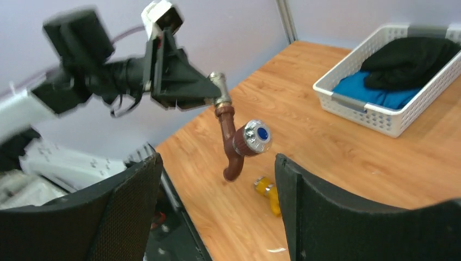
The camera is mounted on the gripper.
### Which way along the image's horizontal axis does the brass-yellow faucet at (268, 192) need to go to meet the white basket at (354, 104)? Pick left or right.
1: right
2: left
1

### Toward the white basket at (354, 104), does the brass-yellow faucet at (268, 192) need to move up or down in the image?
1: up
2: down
1

